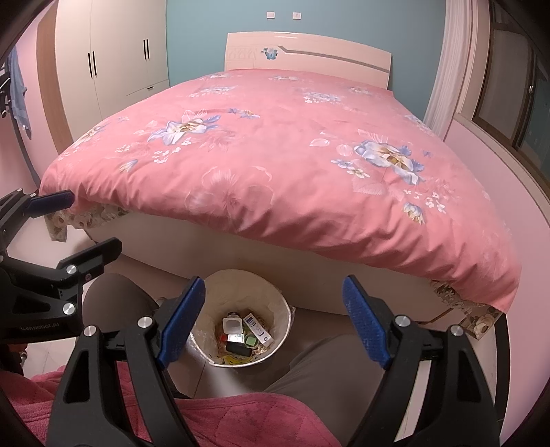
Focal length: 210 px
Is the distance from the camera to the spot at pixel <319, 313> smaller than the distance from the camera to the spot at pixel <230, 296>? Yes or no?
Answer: no
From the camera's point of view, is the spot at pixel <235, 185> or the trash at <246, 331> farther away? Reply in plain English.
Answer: The more distant is the trash at <246, 331>.
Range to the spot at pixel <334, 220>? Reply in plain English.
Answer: Depth: 32.4cm.
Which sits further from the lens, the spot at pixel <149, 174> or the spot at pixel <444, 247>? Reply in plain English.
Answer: Looks like the spot at pixel <149, 174>.
